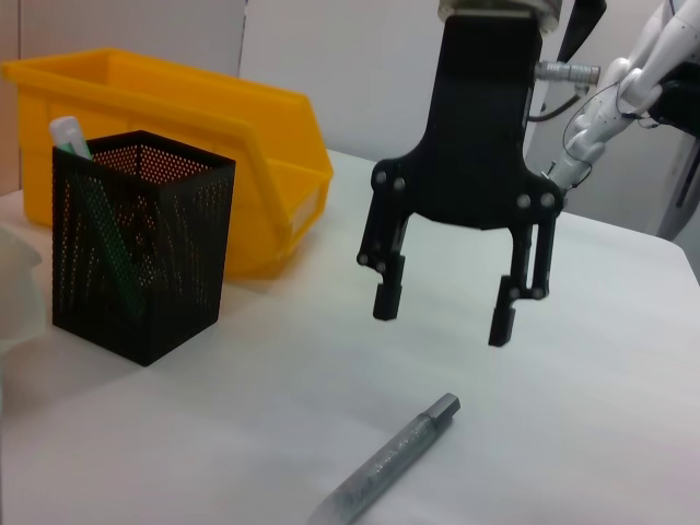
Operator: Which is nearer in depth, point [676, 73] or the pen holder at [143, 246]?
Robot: pen holder at [143, 246]
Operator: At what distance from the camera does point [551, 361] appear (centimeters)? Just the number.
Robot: 48
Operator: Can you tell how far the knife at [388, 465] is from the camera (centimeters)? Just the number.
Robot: 33
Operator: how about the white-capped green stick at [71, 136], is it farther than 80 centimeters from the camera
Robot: nope
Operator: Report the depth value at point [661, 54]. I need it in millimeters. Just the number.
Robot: 1807
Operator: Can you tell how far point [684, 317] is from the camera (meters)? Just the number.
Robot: 0.60
